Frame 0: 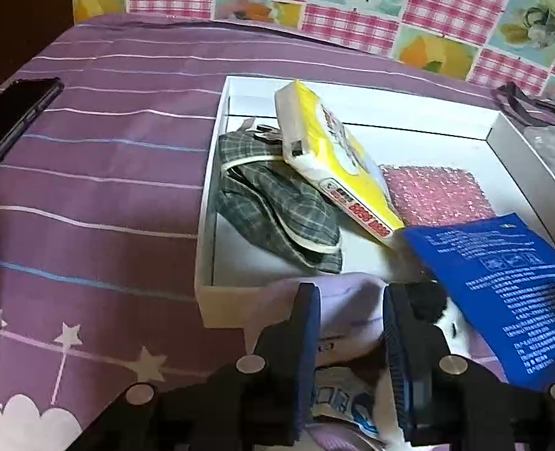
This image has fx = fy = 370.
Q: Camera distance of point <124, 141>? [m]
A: about 0.274 metres
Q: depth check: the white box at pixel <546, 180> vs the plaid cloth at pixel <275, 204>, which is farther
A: the white box
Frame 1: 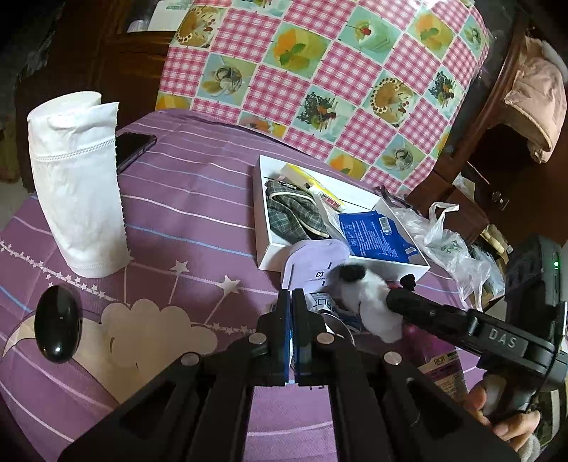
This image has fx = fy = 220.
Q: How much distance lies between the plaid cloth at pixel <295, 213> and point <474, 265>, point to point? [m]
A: about 0.364 metres
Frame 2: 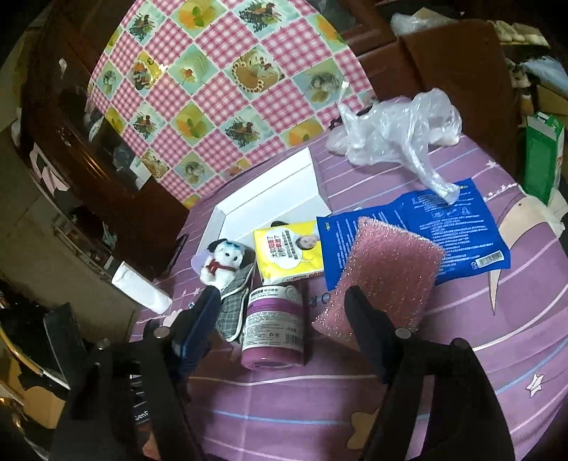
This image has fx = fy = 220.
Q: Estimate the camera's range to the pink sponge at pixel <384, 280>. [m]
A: about 0.149 metres
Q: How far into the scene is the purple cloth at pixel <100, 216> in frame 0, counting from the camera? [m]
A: about 0.224 metres
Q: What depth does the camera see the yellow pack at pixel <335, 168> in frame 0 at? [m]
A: about 0.170 metres
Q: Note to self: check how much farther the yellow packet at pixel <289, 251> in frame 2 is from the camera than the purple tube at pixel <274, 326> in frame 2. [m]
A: about 0.039 metres
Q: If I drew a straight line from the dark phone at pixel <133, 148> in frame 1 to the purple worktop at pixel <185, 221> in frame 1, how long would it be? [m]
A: about 0.180 metres
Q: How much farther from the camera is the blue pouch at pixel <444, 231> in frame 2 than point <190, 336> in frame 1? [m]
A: 0.023 metres
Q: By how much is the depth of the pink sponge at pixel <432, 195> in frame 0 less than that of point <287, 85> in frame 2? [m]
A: 0.215 metres
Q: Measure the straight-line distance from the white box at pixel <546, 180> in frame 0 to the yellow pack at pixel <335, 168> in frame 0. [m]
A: about 0.207 metres
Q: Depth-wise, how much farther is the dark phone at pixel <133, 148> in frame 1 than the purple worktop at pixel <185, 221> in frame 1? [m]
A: about 0.035 metres
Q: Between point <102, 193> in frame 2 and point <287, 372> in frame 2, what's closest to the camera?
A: point <287, 372> in frame 2
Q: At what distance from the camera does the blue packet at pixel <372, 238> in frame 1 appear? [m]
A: about 0.287 metres
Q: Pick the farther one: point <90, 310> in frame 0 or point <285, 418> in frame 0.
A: point <90, 310> in frame 0
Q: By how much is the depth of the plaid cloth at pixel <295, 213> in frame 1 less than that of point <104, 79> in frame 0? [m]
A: 0.102 metres
